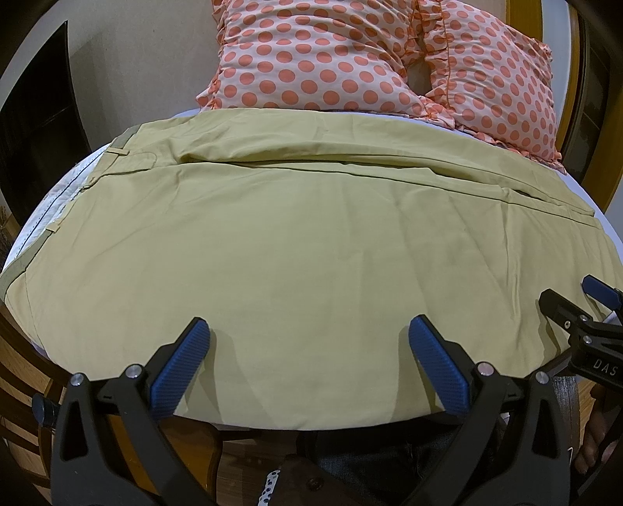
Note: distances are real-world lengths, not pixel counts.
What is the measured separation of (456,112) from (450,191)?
0.345m

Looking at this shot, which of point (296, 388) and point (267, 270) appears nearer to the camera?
point (296, 388)

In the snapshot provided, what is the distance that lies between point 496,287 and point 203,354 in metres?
0.186

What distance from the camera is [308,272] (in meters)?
0.142

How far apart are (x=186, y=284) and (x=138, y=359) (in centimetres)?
5.7

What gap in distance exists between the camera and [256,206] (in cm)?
18.6

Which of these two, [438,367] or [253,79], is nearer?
[438,367]

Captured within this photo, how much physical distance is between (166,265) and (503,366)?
0.224 metres

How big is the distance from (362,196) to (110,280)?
0.696 feet

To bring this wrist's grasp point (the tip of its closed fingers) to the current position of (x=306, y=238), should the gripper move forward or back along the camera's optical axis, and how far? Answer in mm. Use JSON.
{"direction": "forward", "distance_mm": 31}

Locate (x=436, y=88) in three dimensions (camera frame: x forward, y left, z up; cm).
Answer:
(39.4, -28.7, 38.3)

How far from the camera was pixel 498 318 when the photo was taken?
11.4 centimetres

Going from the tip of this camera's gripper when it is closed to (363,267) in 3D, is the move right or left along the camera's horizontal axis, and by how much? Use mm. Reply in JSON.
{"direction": "right", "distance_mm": 32}

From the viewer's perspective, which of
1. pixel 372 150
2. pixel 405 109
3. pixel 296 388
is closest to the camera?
pixel 296 388

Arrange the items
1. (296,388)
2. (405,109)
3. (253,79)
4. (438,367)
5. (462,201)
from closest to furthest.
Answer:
(438,367) < (296,388) < (462,201) < (253,79) < (405,109)

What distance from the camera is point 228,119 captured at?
12.84 inches

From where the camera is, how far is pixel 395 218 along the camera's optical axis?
0.569 feet

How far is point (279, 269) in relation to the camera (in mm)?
144

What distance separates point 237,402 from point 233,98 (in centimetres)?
46.2

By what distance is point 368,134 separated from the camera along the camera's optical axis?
289 millimetres

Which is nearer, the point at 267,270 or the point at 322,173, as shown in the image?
the point at 267,270

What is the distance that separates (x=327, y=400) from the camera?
9.5 centimetres

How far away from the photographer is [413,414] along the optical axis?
0.288 ft

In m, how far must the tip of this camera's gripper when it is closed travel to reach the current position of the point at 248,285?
0.041

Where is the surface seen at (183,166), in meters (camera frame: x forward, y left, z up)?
(0.215, 0.134, 0.094)

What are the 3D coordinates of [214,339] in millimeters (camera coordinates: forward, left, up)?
(113, 51, -44)

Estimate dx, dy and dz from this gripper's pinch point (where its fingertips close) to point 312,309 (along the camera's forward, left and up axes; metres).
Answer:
(-0.005, -0.001, 0.006)
